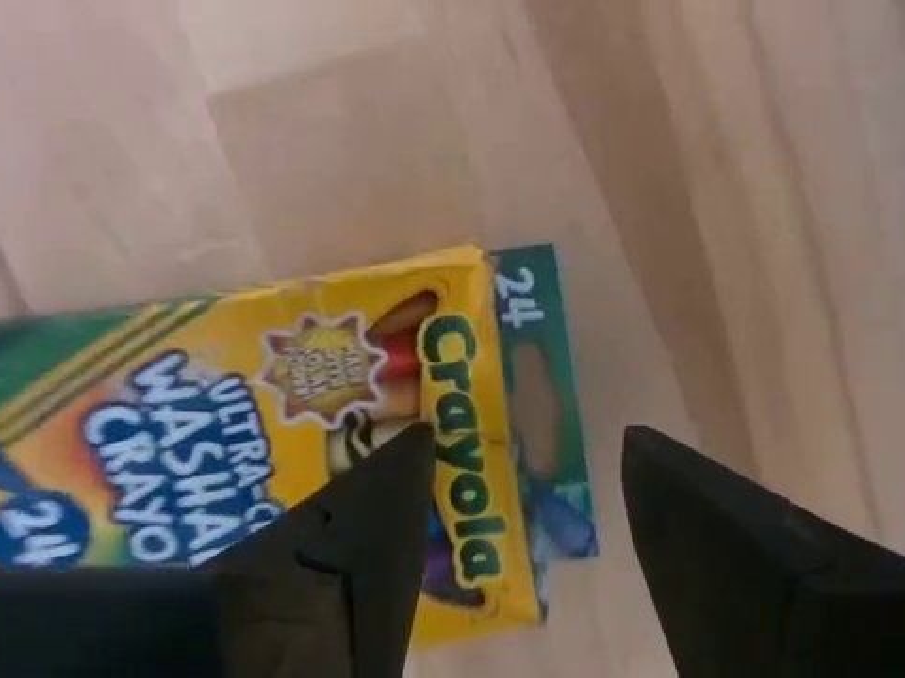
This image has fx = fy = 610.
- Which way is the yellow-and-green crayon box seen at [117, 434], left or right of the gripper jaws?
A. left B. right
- A. left
